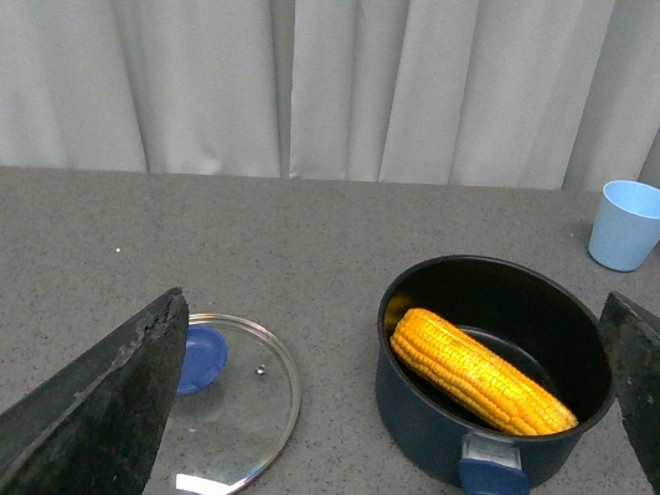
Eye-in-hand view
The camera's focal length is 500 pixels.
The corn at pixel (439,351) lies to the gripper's right.
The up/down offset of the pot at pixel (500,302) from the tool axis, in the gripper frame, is 22 cm down.
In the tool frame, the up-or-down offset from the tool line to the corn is 21 cm down.
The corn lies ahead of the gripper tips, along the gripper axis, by 19 cm.
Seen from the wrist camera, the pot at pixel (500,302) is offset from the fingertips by 13 cm right.
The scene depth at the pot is 44 cm.
